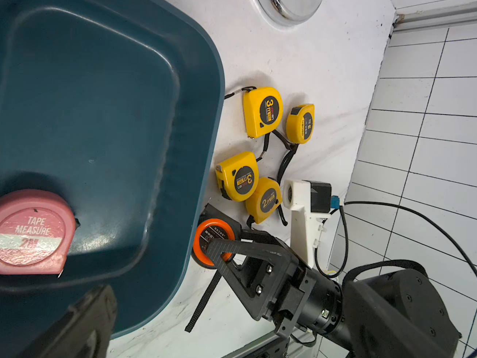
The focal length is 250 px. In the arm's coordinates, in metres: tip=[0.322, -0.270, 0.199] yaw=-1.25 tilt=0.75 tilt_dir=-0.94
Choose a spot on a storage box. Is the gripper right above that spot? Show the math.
Storage box: at (87, 86)
Going straight down, the gripper lands at: (91, 174)
Offset right in the picture ≈ 0.005 m
Offset up in the picture ≈ 0.072 m
Picture right, in the arm's axes = (cos(yaw), sin(yaw)) = (cos(-1.25), sin(-1.25)) = (0.315, -0.949)
Picture up, in the arm's axes = (-sin(yaw), cos(yaw)) = (0.949, 0.315)
Move = offset right × picture right + offset up × picture up = 0.005 × (0.315, -0.949) + 0.072 × (0.949, 0.315) = (0.070, 0.018) m
Goal = tip + move = (0.322, -0.270) + (0.070, 0.018) = (0.392, -0.252) m
Length of the move = √(0.070² + 0.018²) = 0.072 m
Lined up (within 0.02 m)? 0.072 ≥ 0.02, so no
